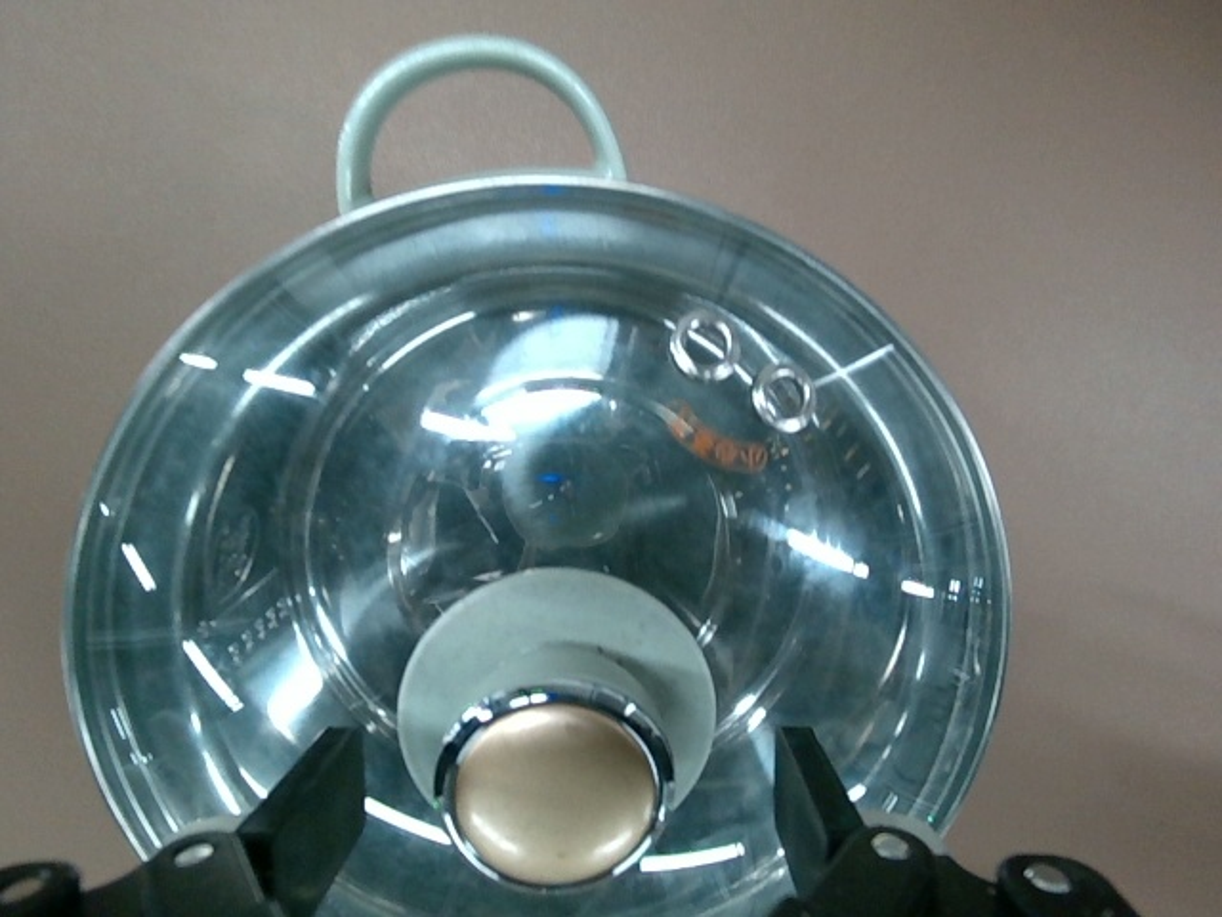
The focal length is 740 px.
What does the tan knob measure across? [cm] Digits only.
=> 3.7
